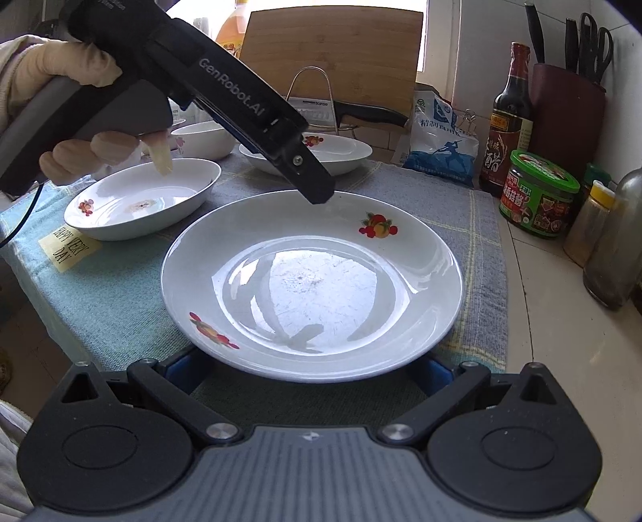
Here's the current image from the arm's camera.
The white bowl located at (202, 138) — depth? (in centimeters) 38.0
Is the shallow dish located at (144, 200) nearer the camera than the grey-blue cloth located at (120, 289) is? No.
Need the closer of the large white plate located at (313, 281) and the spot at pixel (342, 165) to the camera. large white plate located at (313, 281)
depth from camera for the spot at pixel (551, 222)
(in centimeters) 26.6
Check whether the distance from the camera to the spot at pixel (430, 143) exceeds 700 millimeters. No.
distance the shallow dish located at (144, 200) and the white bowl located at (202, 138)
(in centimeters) 14.1
